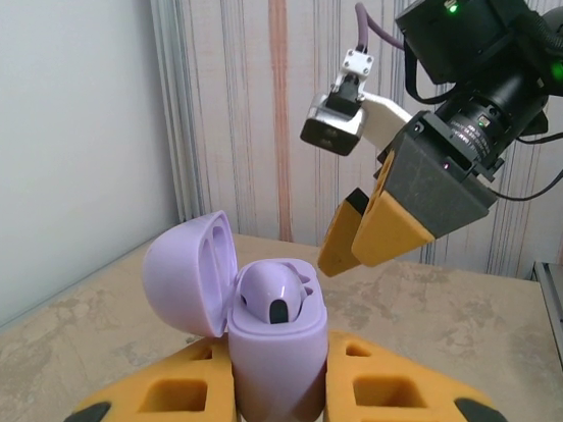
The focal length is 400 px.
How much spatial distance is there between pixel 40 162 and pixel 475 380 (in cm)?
73.7

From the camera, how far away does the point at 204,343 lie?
0.083 metres

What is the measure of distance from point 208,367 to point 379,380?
31 mm

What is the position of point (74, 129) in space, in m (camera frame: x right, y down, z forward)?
(-0.388, -0.152, 0.734)

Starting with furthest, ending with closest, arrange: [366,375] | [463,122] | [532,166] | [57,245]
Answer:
[57,245], [532,166], [463,122], [366,375]

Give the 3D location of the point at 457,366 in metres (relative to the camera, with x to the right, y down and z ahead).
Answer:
(0.208, 0.184, 0.472)

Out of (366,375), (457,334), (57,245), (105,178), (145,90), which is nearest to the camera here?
(366,375)

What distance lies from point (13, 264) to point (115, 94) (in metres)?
0.379

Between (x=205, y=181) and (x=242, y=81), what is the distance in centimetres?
25.3

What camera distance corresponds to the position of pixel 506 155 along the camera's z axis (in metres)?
0.656

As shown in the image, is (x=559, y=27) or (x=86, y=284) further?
(x=86, y=284)

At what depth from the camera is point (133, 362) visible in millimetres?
498

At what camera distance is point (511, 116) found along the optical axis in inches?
10.42

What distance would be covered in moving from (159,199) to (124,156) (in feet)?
0.504

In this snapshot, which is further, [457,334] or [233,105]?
[233,105]

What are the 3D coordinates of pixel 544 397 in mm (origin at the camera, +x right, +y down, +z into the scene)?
(281, 199, 427)

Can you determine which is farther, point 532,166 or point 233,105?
point 233,105

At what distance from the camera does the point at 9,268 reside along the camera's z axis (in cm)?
66.0

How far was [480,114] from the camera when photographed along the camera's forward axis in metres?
0.257

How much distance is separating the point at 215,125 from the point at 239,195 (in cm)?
16.2

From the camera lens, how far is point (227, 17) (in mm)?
778

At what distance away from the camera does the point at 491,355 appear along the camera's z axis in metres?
0.486

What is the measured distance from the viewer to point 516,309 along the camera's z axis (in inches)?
22.42
